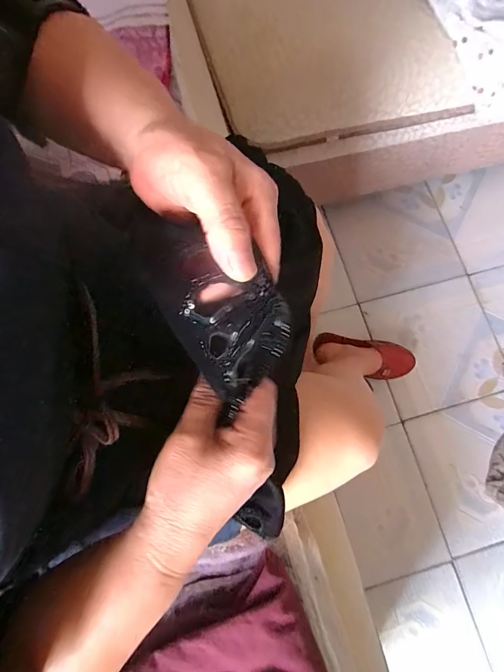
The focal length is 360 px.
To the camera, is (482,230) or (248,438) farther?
(482,230)

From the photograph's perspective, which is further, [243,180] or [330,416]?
[330,416]

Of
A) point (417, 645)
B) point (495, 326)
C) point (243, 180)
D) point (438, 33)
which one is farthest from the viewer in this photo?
point (495, 326)

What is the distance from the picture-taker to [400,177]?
0.863 m

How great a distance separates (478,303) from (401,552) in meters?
0.603

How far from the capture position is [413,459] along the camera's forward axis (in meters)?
0.800

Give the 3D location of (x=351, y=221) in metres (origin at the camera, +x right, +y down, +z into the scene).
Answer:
(0.258, -0.299, 0.932)

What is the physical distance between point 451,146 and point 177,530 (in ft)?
2.962

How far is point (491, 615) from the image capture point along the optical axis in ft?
2.408

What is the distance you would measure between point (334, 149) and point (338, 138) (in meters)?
0.021

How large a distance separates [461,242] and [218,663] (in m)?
1.001

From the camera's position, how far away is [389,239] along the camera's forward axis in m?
0.933

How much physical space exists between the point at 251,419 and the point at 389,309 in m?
0.753

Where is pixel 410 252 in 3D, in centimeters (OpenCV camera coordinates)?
(40.8, -21.7, 93.0)

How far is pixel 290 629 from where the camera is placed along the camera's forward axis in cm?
32.7

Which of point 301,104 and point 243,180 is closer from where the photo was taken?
point 243,180

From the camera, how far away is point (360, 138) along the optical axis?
0.671 m

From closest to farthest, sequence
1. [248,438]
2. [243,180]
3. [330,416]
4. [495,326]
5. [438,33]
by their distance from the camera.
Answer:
[243,180] < [248,438] < [330,416] < [438,33] < [495,326]

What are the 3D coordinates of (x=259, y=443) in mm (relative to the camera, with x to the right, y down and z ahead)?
(4, 63, 211)

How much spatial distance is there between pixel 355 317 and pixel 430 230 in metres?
0.326

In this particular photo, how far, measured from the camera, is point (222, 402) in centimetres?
23.1

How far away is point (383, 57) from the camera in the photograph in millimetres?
587

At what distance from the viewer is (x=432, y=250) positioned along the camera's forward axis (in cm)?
93.6
